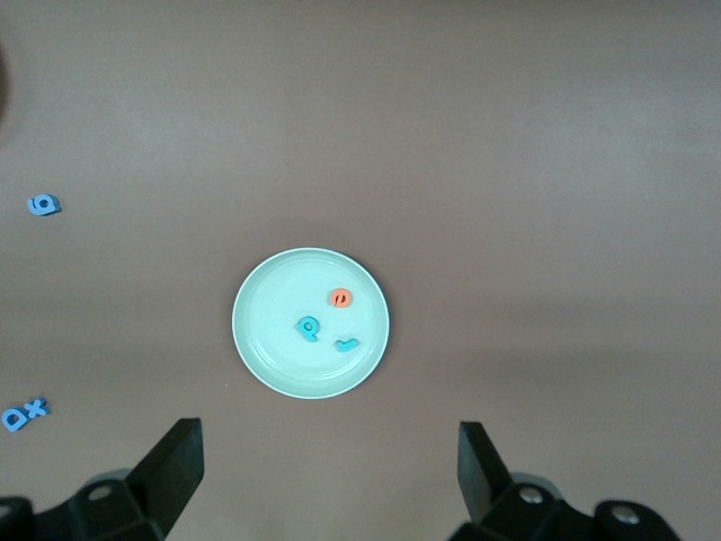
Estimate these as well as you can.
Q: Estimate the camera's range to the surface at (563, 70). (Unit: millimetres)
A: About 521 millimetres from the camera.
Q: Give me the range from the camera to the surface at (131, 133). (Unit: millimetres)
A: Looks like 539 millimetres.
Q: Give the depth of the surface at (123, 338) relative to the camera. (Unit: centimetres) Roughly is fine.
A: It's about 58 centimetres away.
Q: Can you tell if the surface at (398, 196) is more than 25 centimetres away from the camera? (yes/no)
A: yes
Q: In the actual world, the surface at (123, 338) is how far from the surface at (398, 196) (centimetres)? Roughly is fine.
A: Roughly 41 centimetres.
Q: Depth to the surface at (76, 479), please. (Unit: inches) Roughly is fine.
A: 24 inches or so.
